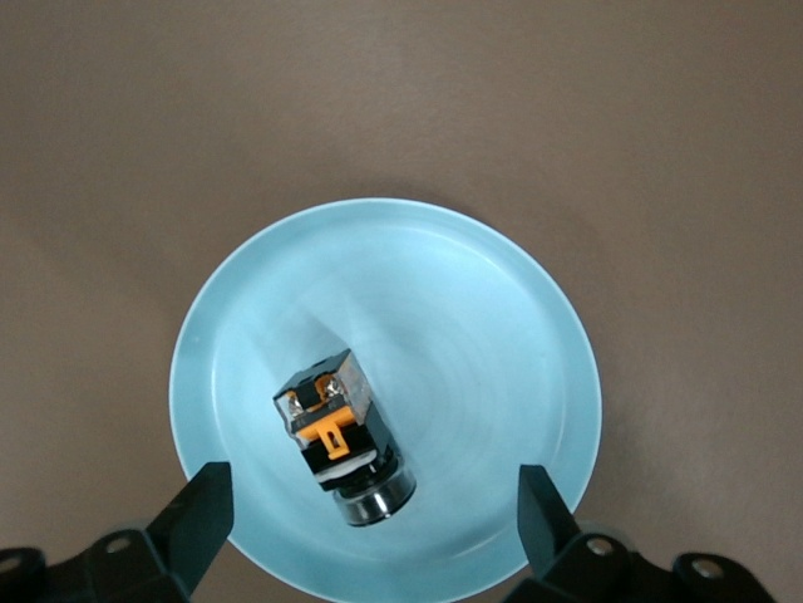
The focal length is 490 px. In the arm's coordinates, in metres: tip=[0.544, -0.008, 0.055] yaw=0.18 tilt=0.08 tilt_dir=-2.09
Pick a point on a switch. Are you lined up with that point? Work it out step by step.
Switch: pixel (340, 434)
Where the gripper would land: (384, 448)
Offset right in the picture ≈ -0.017 m
Offset up in the picture ≈ 0.007 m
Picture right, in the arm's axes = (cos(yaw), sin(yaw)) = (cos(0.18), sin(0.18)) = (0.984, 0.179)
Picture up, in the arm's axes = (-sin(yaw), cos(yaw)) = (-0.179, 0.984)
Move = offset right × picture right + offset up × picture up = -0.017 × (0.984, 0.179) + 0.007 × (-0.179, 0.984) = (-0.018, 0.004) m
Target = tip + move = (0.544, -0.008) + (-0.018, 0.004) = (0.526, -0.004) m
Distance to move = √((-0.018)² + 0.004²) = 0.018 m
Lined up (within 0.02 m)? 0.018 < 0.02, so yes
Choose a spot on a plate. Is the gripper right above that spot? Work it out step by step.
Plate: pixel (502, 341)
Where the gripper would land: (384, 448)
Offset right in the picture ≈ 0.051 m
Offset up in the picture ≈ 0.039 m
Picture right, in the arm's axes = (cos(yaw), sin(yaw)) = (cos(0.18), sin(0.18)) = (0.984, 0.179)
Picture up, in the arm's axes = (-sin(yaw), cos(yaw)) = (-0.179, 0.984)
Move = offset right × picture right + offset up × picture up = 0.051 × (0.984, 0.179) + 0.039 × (-0.179, 0.984) = (0.043, 0.048) m
Target = tip + move = (0.544, -0.008) + (0.043, 0.048) = (0.587, 0.040) m
Distance to move = √(0.043² + 0.048²) = 0.064 m
Lined up (within 0.02 m)? 0.064 ≥ 0.02, so no
